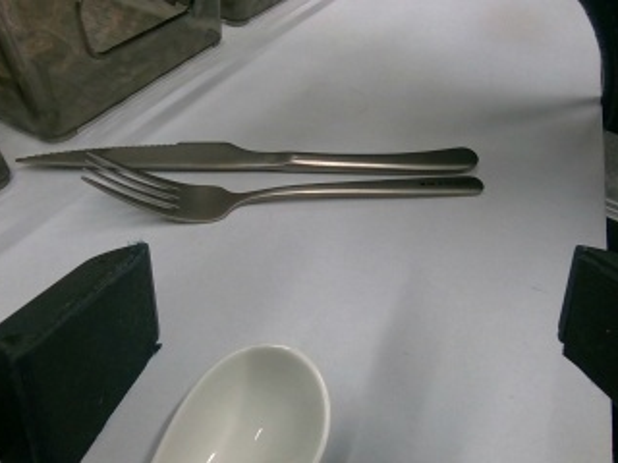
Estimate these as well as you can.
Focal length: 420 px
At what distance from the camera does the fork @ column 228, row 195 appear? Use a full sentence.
From the lens, the fork @ column 228, row 195 is about 7.9 in away.
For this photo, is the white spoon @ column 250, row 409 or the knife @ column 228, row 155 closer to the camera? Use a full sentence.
In the comparison between the white spoon @ column 250, row 409 and the knife @ column 228, row 155, the closer to the camera is the white spoon.
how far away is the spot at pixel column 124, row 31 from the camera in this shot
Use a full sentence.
The spot at pixel column 124, row 31 lies at roughly 8.8 in from the camera.
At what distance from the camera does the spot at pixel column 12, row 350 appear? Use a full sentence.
From the lens, the spot at pixel column 12, row 350 is about 2.2 in away.
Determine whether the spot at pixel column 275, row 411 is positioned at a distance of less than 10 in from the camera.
Yes
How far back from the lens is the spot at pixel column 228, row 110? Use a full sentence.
Seen from the camera, the spot at pixel column 228, row 110 lies at a depth of 9.9 in.
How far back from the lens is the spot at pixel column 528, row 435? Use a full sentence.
The depth of the spot at pixel column 528, row 435 is 5.5 in.
